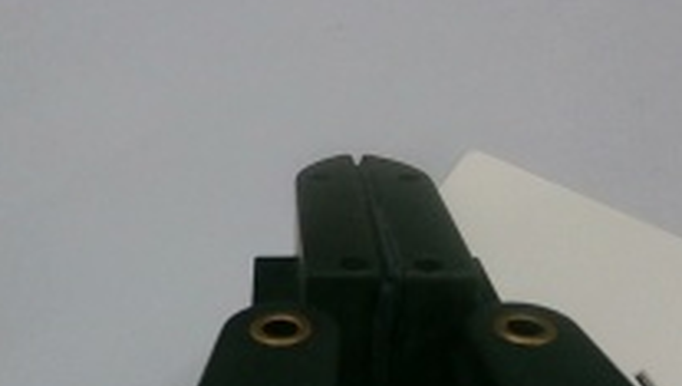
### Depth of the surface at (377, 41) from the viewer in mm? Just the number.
274

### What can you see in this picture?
A dark gripper with two closed jaws points over a plain pale grey surface, with a flat off-white piece with a rounded corner off to the right.

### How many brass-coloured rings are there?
Two.

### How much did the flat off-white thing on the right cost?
I can't tell its price from the photo.

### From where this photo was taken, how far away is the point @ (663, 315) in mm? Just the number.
165

